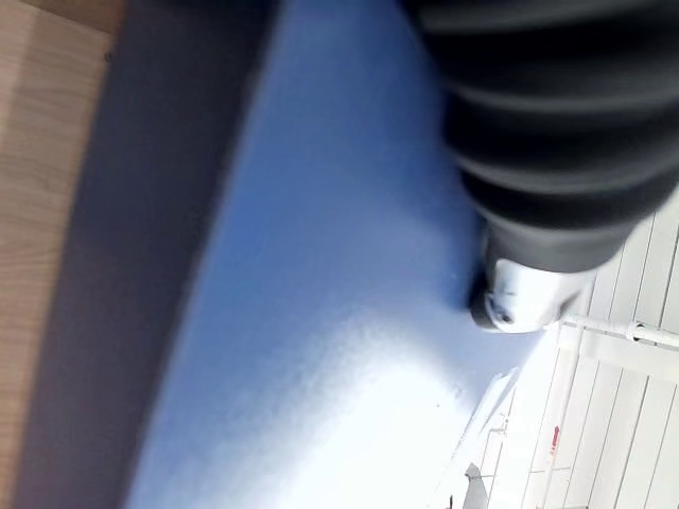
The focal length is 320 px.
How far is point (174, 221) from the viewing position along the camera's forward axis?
1.89 inches

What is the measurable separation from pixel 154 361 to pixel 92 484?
0.03m

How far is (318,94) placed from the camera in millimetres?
45

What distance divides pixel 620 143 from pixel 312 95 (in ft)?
0.24

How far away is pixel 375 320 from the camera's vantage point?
0.11m

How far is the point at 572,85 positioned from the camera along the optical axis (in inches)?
2.57

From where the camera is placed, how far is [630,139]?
71 mm

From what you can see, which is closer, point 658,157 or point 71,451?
point 71,451

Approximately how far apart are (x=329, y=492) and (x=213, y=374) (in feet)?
0.23

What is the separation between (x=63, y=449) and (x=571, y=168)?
0.382 feet

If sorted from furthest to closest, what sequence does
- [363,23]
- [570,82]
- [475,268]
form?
[475,268], [570,82], [363,23]

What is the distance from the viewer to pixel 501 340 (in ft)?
0.47

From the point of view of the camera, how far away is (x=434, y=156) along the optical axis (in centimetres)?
6.9

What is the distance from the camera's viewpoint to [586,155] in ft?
0.25

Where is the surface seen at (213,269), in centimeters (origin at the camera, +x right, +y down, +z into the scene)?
(-2.7, 0.2, 6.4)

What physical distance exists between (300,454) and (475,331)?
0.264 ft

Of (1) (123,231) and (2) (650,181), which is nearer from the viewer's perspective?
(1) (123,231)

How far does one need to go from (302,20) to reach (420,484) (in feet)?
0.54

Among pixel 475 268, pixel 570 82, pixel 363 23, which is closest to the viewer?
pixel 363 23

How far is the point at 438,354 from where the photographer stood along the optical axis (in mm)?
105

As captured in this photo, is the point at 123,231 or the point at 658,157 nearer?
the point at 123,231

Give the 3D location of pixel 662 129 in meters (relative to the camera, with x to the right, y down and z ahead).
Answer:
(0.068, -0.028, 0.068)

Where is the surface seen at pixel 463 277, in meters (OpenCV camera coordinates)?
(0.036, 0.005, 0.100)
